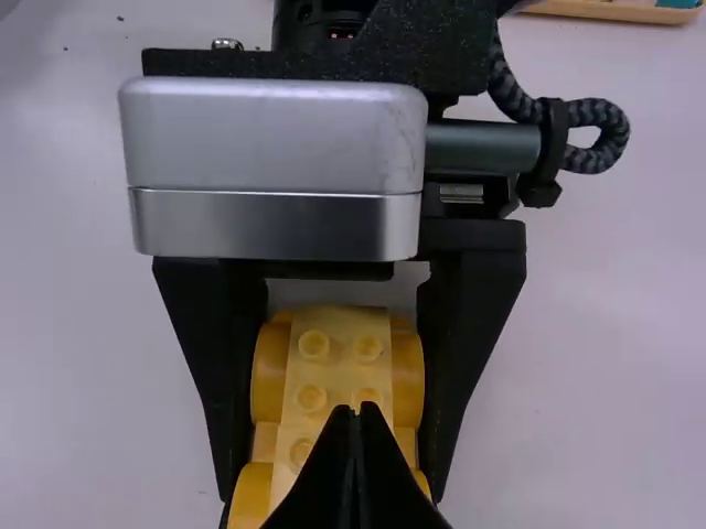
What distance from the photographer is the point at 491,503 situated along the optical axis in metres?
0.146

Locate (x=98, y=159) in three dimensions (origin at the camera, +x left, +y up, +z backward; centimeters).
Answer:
(13.6, 5.9, -22.8)

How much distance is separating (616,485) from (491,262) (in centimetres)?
10.2

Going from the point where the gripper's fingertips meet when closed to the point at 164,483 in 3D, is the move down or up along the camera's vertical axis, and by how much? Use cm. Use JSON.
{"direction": "down", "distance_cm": 3.7}

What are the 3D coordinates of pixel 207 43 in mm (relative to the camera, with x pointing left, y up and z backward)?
(101, 156, -295)

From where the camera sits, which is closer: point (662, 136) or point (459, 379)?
point (459, 379)

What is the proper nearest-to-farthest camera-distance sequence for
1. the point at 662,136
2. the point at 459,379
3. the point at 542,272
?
the point at 459,379 → the point at 542,272 → the point at 662,136

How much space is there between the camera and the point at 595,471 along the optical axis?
0.503 feet

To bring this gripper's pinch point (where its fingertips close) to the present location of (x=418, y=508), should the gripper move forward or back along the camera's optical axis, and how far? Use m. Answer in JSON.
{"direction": "back", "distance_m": 0.040}

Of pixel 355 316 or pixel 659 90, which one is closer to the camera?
pixel 355 316

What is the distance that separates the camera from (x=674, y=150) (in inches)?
10.24

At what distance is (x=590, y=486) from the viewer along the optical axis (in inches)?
5.92

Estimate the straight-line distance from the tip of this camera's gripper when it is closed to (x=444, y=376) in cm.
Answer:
3.9

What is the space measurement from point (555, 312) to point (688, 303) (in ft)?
0.215

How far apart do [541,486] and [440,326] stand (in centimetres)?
7.5

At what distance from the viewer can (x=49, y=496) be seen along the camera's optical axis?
140mm

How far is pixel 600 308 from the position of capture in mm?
193

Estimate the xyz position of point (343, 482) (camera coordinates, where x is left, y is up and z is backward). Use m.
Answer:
(0.002, -0.032, -0.065)

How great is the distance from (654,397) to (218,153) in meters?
0.190

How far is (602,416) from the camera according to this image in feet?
0.541

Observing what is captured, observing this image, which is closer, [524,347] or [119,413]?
[119,413]

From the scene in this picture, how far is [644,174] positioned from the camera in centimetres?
24.6

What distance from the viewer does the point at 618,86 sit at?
0.296 m

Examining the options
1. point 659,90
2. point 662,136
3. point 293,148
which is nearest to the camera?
point 293,148

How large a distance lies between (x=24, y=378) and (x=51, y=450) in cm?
3.2

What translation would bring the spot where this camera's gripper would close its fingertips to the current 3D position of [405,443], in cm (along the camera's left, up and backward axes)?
(-1.5, -1.9, -3.8)

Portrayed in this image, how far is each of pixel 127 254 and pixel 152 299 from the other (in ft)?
0.096
